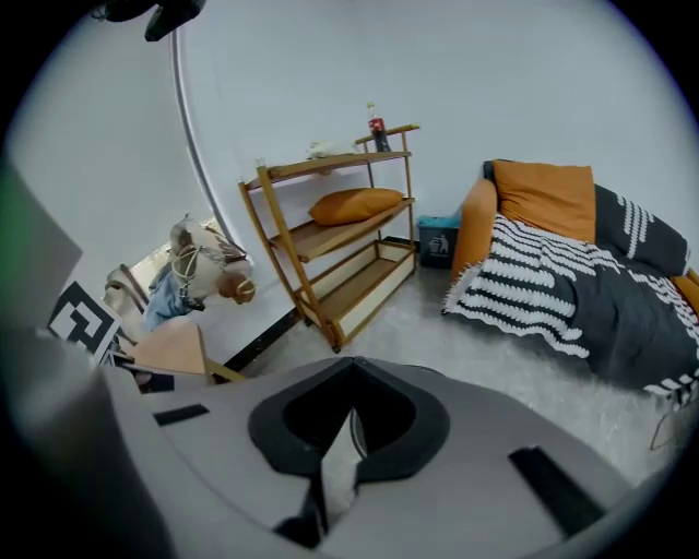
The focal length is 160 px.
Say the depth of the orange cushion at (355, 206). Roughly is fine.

~0.61 m

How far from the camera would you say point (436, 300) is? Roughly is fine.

~0.80 m

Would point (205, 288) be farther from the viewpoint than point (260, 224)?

no

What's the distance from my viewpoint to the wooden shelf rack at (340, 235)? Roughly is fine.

~0.48 m

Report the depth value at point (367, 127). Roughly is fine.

~0.79 m

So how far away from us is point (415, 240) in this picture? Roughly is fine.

~1.09 m

